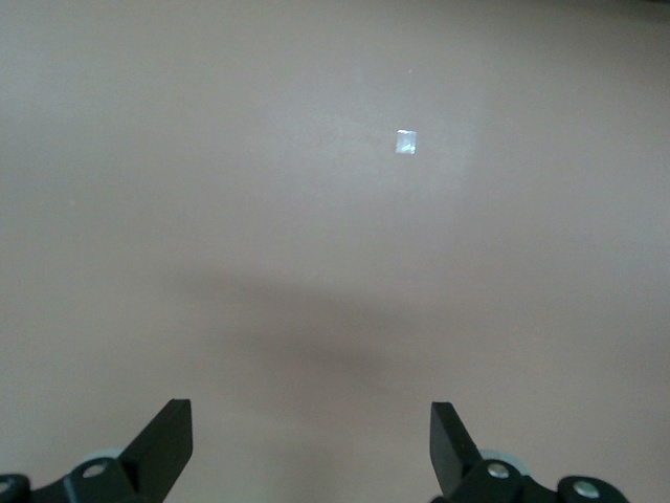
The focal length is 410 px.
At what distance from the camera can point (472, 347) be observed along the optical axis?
1.943ft

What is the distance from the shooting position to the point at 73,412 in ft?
2.012

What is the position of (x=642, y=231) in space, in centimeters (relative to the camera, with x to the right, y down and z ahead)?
(42.8, -3.5, 56.7)

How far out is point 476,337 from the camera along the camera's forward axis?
0.590m

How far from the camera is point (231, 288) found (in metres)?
0.586

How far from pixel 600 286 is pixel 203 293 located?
22.51 inches

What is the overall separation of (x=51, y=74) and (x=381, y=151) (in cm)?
46.3

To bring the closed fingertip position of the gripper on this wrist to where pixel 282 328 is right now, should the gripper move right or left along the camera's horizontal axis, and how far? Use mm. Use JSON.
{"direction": "left", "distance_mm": 72}

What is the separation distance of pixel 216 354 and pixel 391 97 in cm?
44.2

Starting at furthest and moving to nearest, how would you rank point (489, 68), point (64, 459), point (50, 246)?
1. point (64, 459)
2. point (50, 246)
3. point (489, 68)

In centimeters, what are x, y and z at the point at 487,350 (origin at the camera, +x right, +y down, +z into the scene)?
(21.8, 13.8, 59.2)

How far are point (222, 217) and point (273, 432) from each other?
0.331 metres

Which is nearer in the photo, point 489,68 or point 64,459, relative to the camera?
point 489,68

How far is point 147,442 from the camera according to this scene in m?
0.119

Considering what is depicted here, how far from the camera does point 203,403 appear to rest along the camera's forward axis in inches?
23.97

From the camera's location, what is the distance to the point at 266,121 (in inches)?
21.84

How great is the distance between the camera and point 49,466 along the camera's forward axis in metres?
0.625

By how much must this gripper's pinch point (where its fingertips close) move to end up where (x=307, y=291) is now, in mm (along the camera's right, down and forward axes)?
(-34, -11, 421)

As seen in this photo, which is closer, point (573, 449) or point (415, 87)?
point (415, 87)

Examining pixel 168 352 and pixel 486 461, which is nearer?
pixel 486 461

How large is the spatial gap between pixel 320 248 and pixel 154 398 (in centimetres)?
34.0

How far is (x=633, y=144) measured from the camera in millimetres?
551

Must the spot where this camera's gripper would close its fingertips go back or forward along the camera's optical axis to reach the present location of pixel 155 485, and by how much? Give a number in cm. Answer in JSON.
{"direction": "back", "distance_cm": 4.1}

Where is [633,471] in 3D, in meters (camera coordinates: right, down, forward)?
(0.449, 0.326, 0.613)

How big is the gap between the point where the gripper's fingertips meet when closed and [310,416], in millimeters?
480

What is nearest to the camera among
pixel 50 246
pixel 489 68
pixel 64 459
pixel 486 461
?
pixel 486 461

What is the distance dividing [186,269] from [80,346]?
0.667 ft
